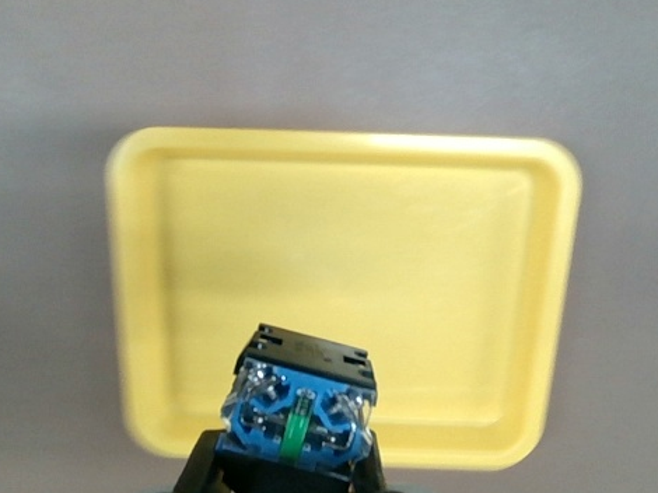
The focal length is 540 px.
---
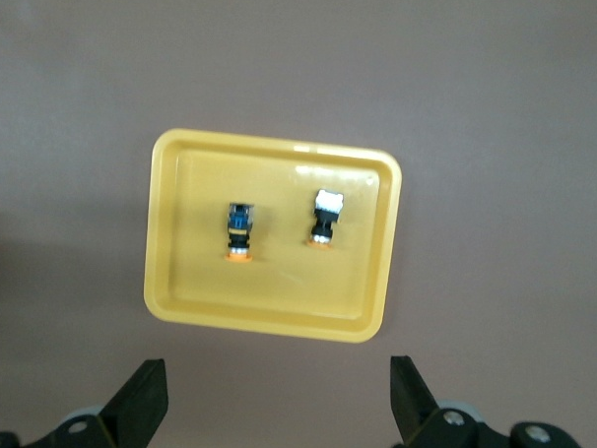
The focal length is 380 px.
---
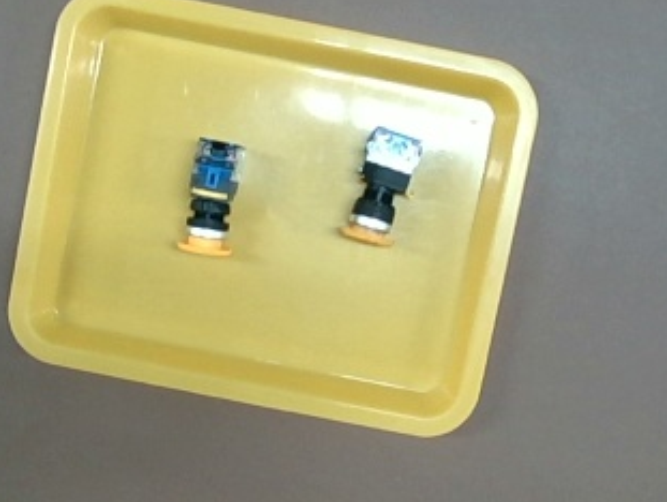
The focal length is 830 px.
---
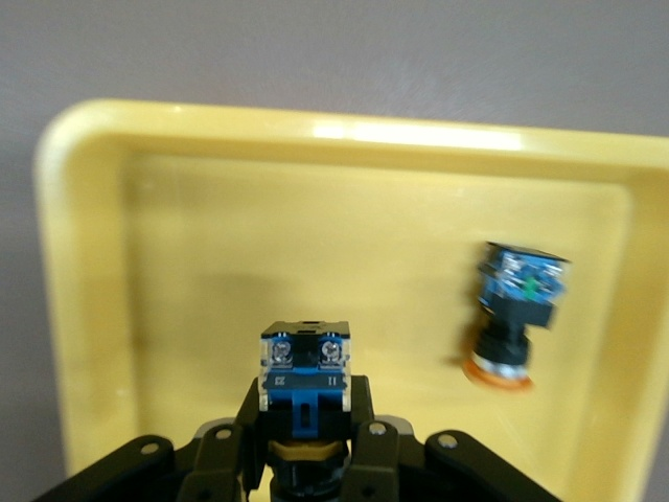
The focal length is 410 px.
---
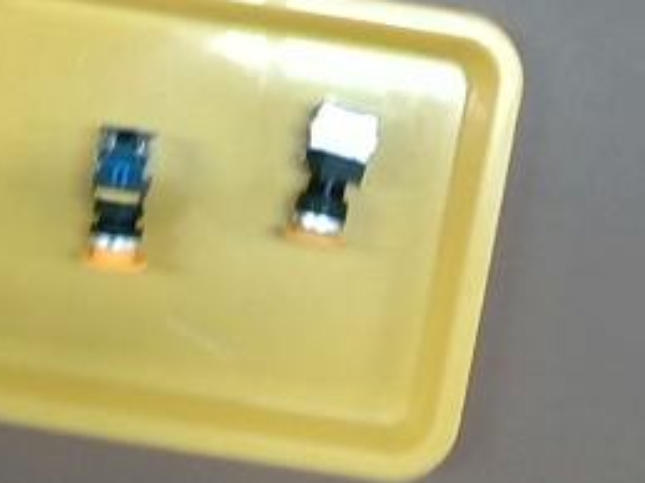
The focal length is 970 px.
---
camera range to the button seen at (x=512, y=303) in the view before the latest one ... 8.1 inches
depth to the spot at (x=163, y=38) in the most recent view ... 21.1 inches
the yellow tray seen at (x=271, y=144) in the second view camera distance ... 19.7 inches
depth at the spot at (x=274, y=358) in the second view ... 22.0 inches
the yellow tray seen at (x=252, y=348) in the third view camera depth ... 23.7 inches
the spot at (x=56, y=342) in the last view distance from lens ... 22.0 inches
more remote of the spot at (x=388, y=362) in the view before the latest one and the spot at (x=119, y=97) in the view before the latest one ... the spot at (x=388, y=362) in the view before the latest one
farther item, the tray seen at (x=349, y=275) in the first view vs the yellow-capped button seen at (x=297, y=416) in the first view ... the tray
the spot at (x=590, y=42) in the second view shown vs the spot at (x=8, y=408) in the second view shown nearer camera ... the spot at (x=590, y=42) in the second view shown
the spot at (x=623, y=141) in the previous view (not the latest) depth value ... 7.6 inches
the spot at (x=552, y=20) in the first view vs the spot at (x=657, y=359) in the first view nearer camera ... the spot at (x=552, y=20) in the first view
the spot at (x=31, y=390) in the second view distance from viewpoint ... 23.0 inches
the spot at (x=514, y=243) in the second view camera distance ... 20.6 inches
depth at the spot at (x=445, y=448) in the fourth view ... 4.2 inches
